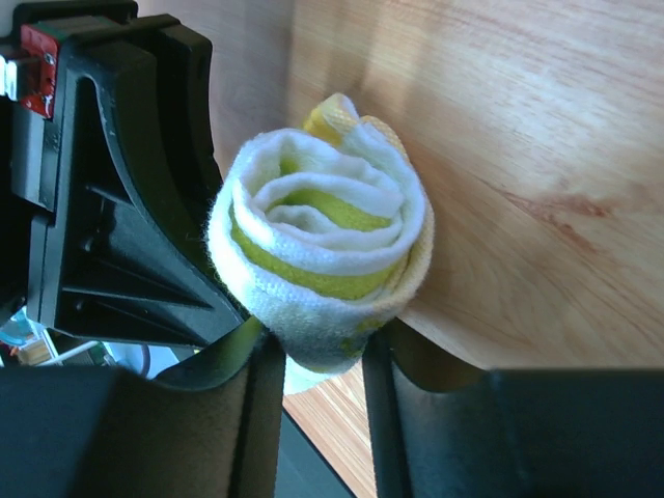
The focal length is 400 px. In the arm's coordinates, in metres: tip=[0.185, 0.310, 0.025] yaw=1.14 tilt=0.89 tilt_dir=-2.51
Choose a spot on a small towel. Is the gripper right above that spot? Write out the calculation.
Small towel: at (322, 223)
Where the gripper would land: (353, 287)
Offset right in the picture ≈ 0.026 m, after correcting for the viewing angle (in raw pixels, the point is left of the landing spot)
Offset up in the picture ≈ 0.047 m
Picture right, in the arm's axes = (cos(yaw), sin(yaw)) = (cos(1.14), sin(1.14)) = (0.418, 0.909)
Picture up, in the arm's axes = (-sin(yaw), cos(yaw)) = (-0.909, 0.418)
Move = offset right * picture right + offset up * picture up = 0.026 * (0.418, 0.909) + 0.047 * (-0.909, 0.418) = (-0.032, 0.043) m
Target = tip + move = (0.185, 0.310) + (-0.032, 0.043) = (0.153, 0.353) m
Distance to move = sqrt((-0.032)^2 + 0.043^2) = 0.054 m
Lined up (within 0.02 m)? 0.054 >= 0.02, so no
